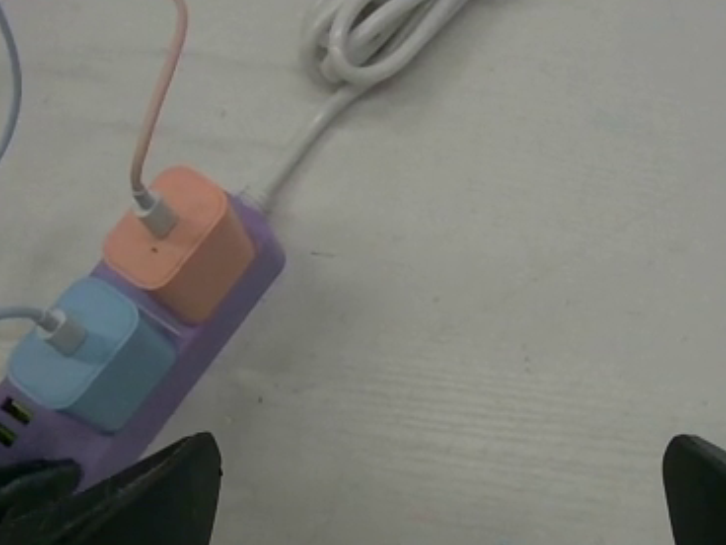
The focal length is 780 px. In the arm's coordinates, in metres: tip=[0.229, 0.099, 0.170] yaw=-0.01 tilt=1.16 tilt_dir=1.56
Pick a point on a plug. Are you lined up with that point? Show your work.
Plug: pixel (188, 265)
Spot straight below the gripper: (447, 522)
Error right in the image ≈ -0.085 m
Error up in the image ≈ 0.076 m
Image right, in the arm's axes = (cos(yaw), sin(yaw)) = (cos(-0.01), sin(-0.01)) = (1.000, -0.010)
Image up, in the arm's axes = (-sin(yaw), cos(yaw)) = (0.010, 1.000)
Move = error right × image right + error up × image up = -0.085 × (1.000, -0.010) + 0.076 × (0.010, 1.000) = (-0.084, 0.077) m
Target = tip + move = (0.229, 0.099) + (-0.084, 0.077) = (0.145, 0.176) m
Distance to move = √((-0.084)² + 0.077²) = 0.114 m
Lined up (within 0.02 m)? 0.114 ≥ 0.02, so no
